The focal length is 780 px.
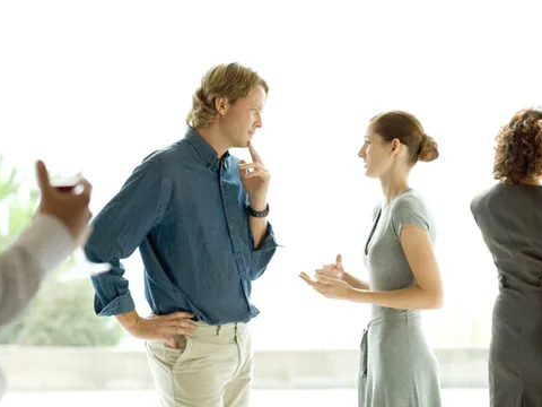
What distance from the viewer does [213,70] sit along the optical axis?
7.62 ft

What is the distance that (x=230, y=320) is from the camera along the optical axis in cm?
223

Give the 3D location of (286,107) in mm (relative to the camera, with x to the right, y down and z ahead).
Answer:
(86, -543, 4439)

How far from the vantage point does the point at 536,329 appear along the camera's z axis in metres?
2.65

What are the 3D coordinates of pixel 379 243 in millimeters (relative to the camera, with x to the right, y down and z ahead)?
(349, 128, 2509)

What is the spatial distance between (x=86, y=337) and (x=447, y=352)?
220 cm

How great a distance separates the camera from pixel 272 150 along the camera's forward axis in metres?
4.51

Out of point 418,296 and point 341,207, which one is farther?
point 341,207

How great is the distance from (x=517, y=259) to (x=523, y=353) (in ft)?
1.06

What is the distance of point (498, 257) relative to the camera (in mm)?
2753

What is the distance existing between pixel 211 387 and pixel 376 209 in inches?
35.5

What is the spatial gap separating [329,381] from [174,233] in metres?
2.73

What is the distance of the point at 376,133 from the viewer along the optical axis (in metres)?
2.57

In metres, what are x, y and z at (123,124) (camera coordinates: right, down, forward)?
(-0.85, -0.45, 4.49)

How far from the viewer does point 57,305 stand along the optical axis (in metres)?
4.75

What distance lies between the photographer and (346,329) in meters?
4.70

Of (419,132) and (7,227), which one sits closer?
(419,132)

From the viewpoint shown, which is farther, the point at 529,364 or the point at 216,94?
the point at 529,364

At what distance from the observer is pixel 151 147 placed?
177 inches

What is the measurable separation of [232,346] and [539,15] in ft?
10.1

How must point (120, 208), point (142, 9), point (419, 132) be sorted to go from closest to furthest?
1. point (120, 208)
2. point (419, 132)
3. point (142, 9)

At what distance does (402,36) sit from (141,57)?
1472 millimetres

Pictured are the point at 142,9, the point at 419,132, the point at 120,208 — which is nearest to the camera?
the point at 120,208
